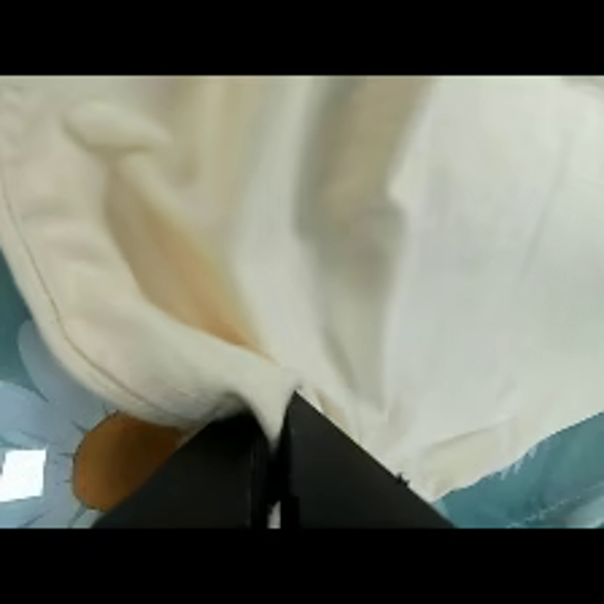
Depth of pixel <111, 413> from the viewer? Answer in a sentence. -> It's about 19.3 cm away.
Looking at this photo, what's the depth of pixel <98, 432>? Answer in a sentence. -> I'd estimate 19.1 cm.
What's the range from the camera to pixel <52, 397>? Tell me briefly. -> Maybe 17.7 cm.
